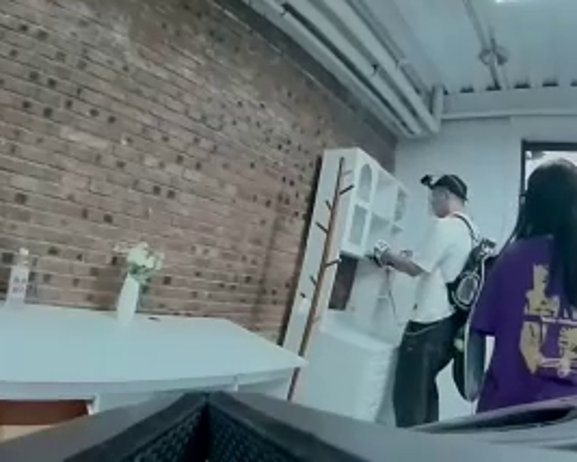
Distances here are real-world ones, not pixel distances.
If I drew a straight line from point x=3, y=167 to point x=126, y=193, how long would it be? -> 50.6cm.
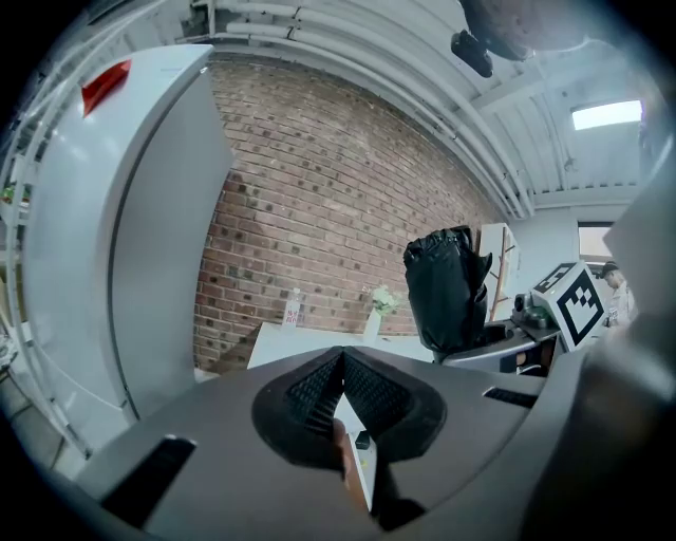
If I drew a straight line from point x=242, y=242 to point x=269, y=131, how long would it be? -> 63.1cm.
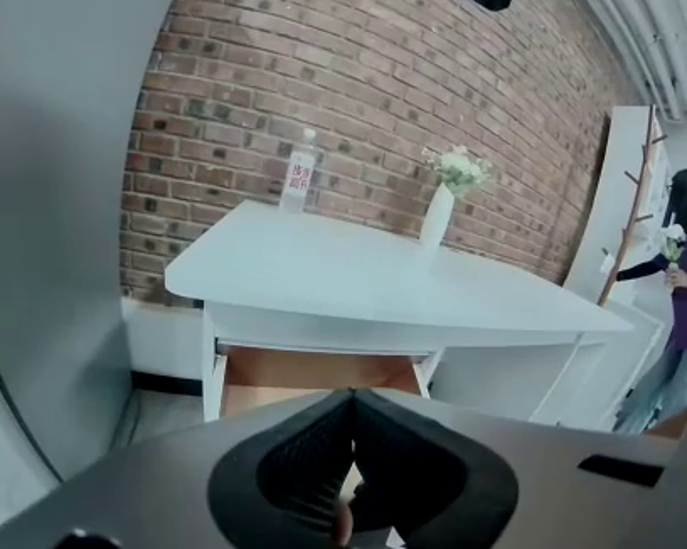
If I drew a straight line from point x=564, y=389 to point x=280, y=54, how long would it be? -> 129.0cm.
